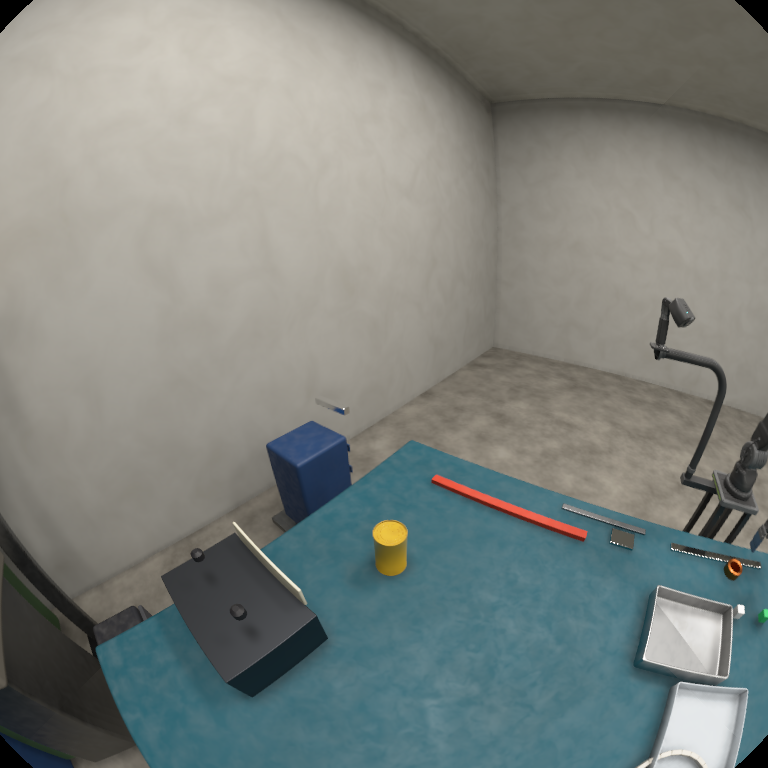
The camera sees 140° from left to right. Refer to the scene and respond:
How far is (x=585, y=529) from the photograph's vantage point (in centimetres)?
71.2

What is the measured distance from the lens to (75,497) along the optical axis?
0.988 meters

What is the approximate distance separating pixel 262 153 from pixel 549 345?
451.4 centimetres

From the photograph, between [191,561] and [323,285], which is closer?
[191,561]

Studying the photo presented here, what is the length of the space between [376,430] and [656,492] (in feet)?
8.107

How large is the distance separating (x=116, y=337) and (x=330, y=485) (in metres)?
1.351

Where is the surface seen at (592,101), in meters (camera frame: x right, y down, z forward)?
(2.982, -4.040, 2.433)

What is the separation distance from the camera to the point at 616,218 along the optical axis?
10.022 ft

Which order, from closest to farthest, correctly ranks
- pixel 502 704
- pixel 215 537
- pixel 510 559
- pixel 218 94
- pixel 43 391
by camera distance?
pixel 502 704
pixel 510 559
pixel 43 391
pixel 218 94
pixel 215 537

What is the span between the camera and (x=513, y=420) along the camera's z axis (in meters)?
2.835

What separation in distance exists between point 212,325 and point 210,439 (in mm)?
668

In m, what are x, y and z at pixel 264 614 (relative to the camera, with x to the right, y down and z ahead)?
(-0.221, 0.427, 0.442)

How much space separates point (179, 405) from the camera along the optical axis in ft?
4.776

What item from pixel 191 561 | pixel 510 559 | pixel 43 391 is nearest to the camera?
pixel 191 561

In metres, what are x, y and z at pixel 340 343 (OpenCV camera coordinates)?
(-0.327, -0.304, 2.328)

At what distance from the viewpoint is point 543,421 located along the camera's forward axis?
277.7 centimetres

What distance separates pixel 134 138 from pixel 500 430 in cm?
334.4

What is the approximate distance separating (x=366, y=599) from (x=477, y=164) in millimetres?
4636

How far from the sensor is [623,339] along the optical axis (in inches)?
141.02

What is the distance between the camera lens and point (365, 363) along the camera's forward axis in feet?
8.552

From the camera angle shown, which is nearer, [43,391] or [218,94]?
[43,391]

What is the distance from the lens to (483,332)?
14.966ft

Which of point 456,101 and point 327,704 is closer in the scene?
point 327,704
